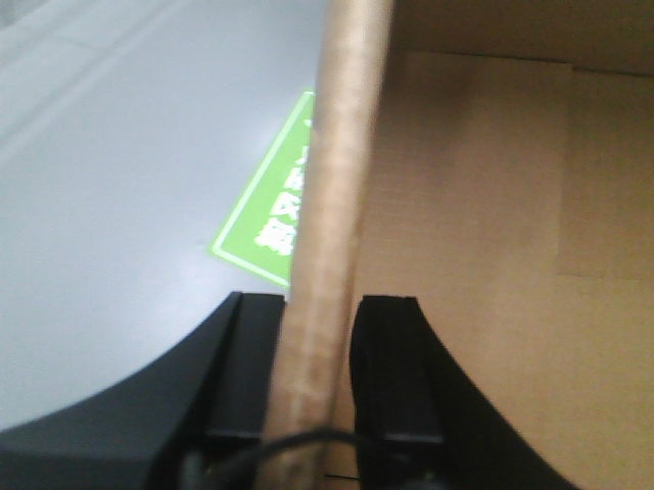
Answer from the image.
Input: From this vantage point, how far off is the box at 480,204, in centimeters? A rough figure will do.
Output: It's 30 cm away.
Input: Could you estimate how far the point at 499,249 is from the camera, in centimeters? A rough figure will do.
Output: 30 cm or so.
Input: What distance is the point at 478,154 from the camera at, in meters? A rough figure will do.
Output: I'd estimate 0.31 m.
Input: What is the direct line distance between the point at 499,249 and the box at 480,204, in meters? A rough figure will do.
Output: I'd say 0.03 m.
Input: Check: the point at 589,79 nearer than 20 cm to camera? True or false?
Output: False.
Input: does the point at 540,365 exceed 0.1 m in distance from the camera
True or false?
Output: True.
